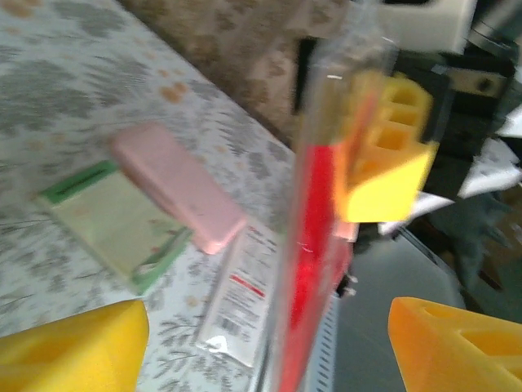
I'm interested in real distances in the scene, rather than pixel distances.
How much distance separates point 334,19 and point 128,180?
48.5 centimetres

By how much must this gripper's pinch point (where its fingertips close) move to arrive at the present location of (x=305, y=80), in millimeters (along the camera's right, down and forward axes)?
(20, -95, 73)

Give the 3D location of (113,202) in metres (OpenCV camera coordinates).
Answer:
(-0.172, 0.006, 0.363)

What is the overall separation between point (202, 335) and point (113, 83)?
39.6 cm

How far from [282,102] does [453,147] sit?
0.604 meters

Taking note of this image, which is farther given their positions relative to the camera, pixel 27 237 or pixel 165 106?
pixel 165 106

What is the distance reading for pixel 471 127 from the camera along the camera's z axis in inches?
5.89

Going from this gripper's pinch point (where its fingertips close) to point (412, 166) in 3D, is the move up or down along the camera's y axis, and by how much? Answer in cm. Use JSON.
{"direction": "up", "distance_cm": 4.5}

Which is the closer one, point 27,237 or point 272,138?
point 27,237

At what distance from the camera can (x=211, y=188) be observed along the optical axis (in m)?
0.461

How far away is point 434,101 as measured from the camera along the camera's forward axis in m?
0.120

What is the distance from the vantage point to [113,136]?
43.5 centimetres

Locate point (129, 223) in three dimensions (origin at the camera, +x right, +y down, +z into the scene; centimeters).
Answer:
(-15.2, 3.0, 36.0)

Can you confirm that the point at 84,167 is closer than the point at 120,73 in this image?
Yes

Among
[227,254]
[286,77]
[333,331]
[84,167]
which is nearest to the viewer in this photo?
[84,167]

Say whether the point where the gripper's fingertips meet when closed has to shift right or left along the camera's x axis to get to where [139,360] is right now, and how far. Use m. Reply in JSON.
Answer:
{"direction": "left", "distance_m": 0.037}

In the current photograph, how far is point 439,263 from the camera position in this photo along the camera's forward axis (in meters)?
0.896

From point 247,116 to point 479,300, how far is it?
1130 millimetres

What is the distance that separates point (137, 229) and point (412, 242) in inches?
29.57

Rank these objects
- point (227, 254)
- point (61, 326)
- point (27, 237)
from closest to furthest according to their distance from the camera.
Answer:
point (61, 326) → point (27, 237) → point (227, 254)

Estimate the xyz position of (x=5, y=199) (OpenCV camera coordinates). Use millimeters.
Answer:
(-255, 3, 311)

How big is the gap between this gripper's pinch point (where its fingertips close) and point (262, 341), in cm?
34.6

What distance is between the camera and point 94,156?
0.400 metres

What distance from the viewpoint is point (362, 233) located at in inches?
16.93

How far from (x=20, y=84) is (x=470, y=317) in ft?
1.641

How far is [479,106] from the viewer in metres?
0.150

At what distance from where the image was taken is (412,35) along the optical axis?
15.8 cm
